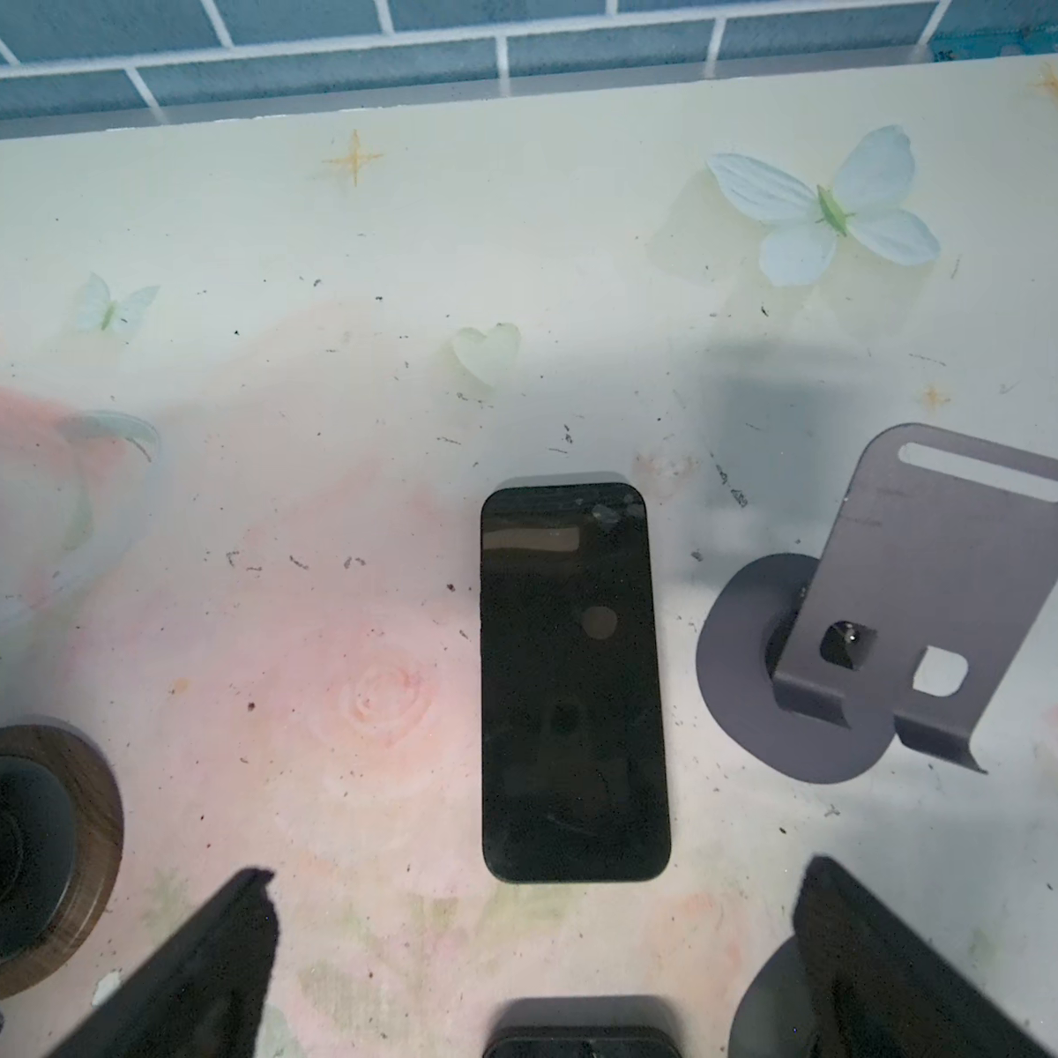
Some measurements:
Query: If the bent stand at (948, 585) were nudged away from the picture's centre line, which way would it travel, right or left?
Result: right
Query: To centre the bent stand at (948, 585), which direction would be productive to pan, left or right?
Result: right
